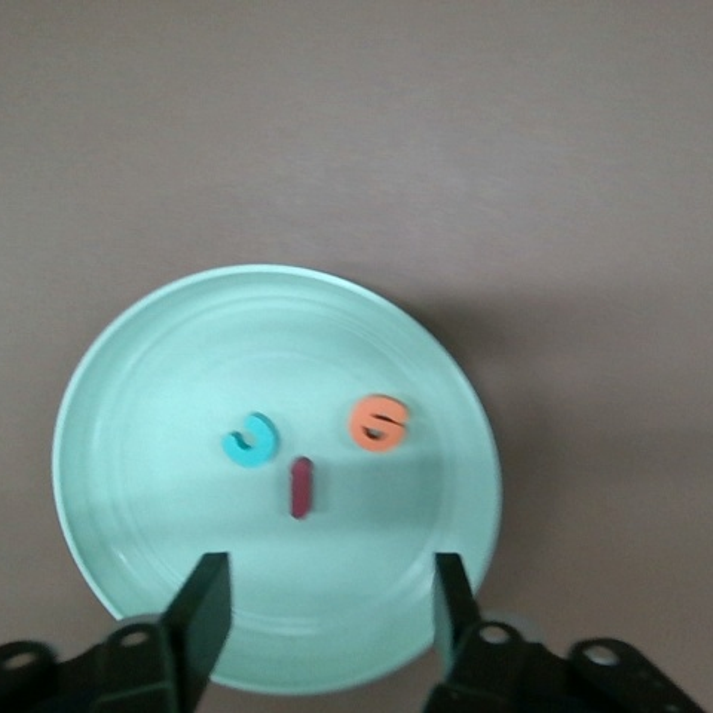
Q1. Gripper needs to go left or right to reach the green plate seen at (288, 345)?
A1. left

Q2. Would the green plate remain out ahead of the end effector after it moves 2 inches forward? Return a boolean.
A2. true

